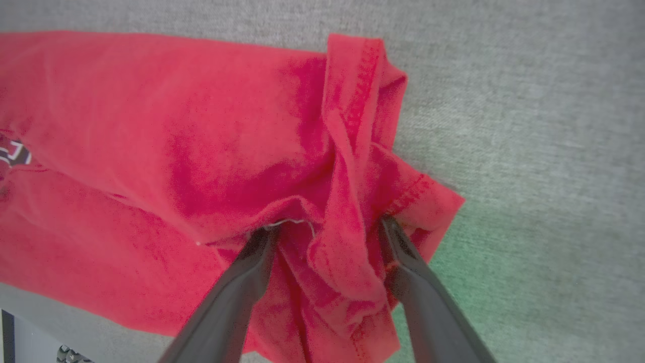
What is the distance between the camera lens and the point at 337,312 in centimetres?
9.8

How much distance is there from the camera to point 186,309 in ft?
0.410

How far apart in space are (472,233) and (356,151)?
0.183 feet

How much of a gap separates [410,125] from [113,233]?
0.152 metres

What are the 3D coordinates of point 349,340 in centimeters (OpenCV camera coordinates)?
(1.1, 6.6, 10.4)

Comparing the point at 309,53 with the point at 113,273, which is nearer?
the point at 309,53

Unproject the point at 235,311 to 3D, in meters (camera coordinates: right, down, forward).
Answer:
(-0.023, 0.034, 0.066)

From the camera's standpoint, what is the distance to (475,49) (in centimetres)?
9.0

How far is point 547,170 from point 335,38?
88mm

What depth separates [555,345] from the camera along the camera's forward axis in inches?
3.63

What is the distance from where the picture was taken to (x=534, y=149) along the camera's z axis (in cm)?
8.9

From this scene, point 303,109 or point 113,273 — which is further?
point 113,273

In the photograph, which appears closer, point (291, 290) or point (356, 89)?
point (356, 89)

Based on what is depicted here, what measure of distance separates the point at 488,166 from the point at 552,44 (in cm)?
4.9

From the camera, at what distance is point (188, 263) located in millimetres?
122

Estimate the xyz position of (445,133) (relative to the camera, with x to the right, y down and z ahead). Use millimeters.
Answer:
(46, -18, 94)

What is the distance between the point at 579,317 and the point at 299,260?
109 millimetres

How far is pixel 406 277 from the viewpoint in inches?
2.96

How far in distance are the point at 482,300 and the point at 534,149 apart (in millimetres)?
60

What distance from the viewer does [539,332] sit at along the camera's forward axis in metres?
0.093

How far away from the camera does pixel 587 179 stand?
0.086m
